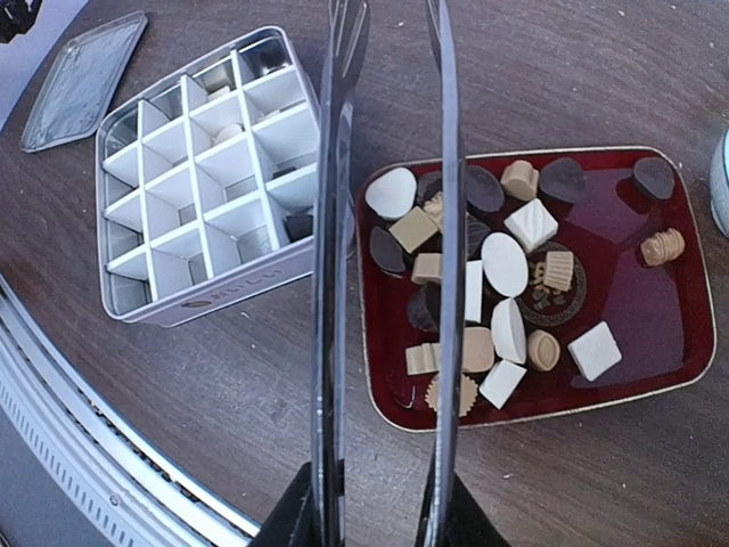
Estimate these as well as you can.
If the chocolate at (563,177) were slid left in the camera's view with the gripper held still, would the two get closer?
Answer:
Yes.
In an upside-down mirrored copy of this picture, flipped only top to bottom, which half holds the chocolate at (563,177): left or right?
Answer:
Right.
